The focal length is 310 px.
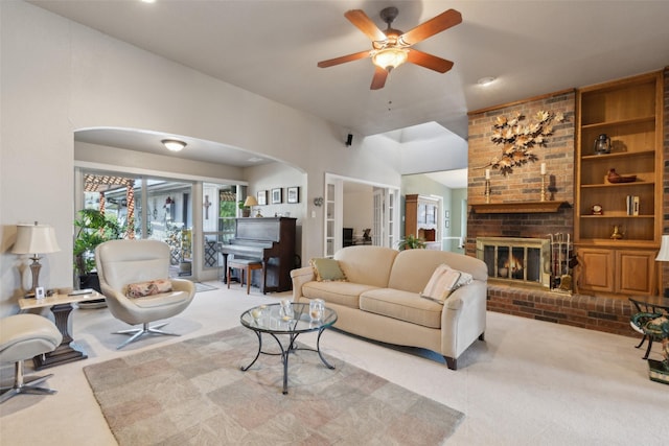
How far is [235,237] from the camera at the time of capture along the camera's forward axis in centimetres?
620

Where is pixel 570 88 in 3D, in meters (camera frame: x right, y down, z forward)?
(3.09, -1.77, 4.10)

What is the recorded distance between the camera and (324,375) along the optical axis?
2.44 meters

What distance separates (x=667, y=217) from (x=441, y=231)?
5.91m

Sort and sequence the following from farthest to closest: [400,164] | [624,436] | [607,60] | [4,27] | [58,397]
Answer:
[400,164], [607,60], [4,27], [58,397], [624,436]

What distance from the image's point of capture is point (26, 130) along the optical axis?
2.64m

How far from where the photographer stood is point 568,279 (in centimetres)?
407

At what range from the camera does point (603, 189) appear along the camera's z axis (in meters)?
4.19

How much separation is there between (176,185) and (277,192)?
6.93 feet

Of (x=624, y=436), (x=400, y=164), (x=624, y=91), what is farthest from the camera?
(x=400, y=164)

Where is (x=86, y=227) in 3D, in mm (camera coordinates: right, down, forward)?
(-3703, 62, 4660)

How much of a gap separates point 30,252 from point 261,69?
9.30 ft

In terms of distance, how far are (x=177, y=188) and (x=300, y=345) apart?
15.9ft

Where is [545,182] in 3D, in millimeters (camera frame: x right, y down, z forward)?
(2923, -566, 4336)

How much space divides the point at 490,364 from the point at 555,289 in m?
2.18

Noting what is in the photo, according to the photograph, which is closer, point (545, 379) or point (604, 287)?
point (545, 379)

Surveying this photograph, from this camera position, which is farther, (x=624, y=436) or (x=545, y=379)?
(x=545, y=379)

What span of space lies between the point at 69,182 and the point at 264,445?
286cm

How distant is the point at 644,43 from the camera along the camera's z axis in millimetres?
3094

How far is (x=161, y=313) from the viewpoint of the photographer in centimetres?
306

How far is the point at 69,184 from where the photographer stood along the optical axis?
2.88 m

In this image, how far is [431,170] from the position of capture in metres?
6.83
